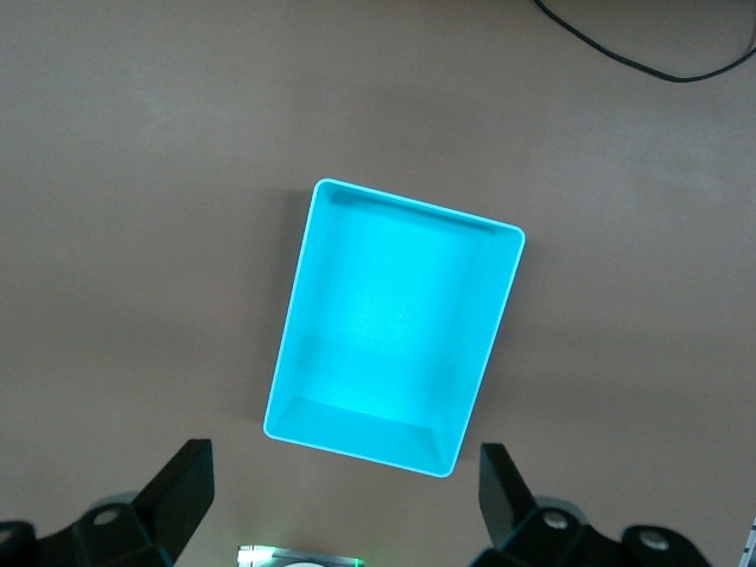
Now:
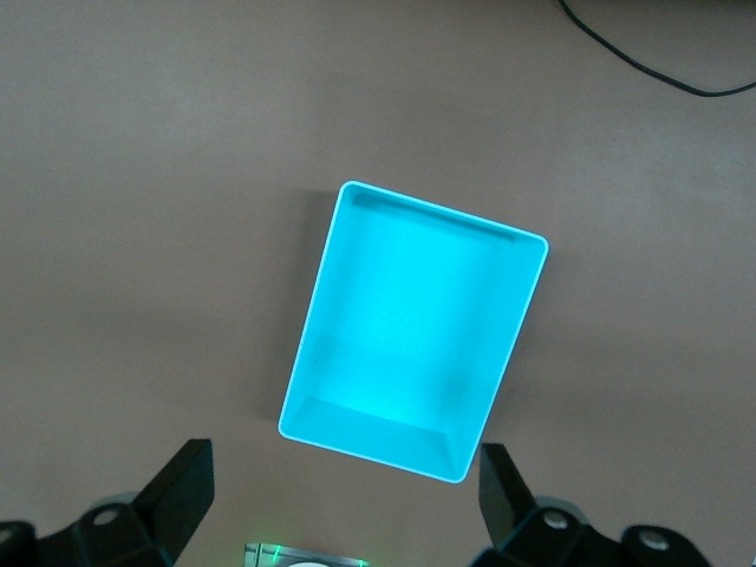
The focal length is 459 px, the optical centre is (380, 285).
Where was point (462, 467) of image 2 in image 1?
[449, 461]
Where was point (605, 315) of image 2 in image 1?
[588, 305]
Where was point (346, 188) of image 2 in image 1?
[321, 186]
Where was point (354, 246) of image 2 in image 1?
[335, 244]
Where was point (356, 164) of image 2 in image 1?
[332, 162]
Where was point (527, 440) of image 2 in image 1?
[515, 431]
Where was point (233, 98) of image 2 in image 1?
[207, 100]
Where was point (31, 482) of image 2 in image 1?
[20, 493]
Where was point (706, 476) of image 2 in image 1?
[695, 461]
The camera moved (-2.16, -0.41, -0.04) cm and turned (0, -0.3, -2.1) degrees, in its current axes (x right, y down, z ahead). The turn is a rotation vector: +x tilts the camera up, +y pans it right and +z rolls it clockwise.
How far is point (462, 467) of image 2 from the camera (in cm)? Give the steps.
In image 1: (449, 461)
Lens distortion: small
Without the rotation = (449, 461) rotated by (0, 0.3, 2.1) degrees = (445, 464)
Parallax in x = 445 - 462 = -17 px
Pixels from centre = 445 - 380 = 65 px
Depth = (focal length · move right - pixels from centre · move ahead) / parallax = (459 · (-2.16) - 65 · (-0.04)) / (-17) = (-991.44 - (-2.6)) / (-17) = -988.84 / (-17) = 58.2 cm
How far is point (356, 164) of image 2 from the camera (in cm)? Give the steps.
In image 1: (332, 162)
Lens distortion: small
Without the rotation = (332, 162) rotated by (0, 0.3, 2.1) degrees = (339, 160)
Parallax in x = 339 - 356 = -17 px
Pixels from centre = 339 - 380 = -41 px
Depth = (focal length · move right - pixels from centre · move ahead) / parallax = (459 · (-2.16) - (-41) · (-0.04)) / (-17) = (-991.44 - 1.64) / (-17) = -993.08 / (-17) = 58.4 cm
